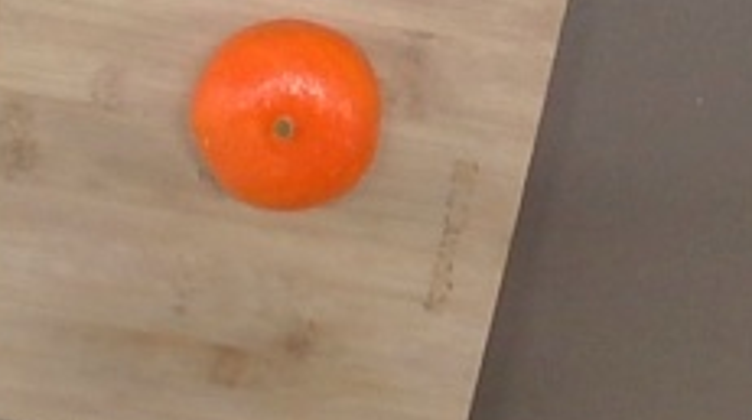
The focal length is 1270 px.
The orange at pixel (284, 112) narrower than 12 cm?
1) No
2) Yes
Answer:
2
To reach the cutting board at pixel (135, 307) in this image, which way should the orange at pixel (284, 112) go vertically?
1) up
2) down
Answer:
2
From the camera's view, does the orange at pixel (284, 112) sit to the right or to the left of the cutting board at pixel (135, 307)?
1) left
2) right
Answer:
2
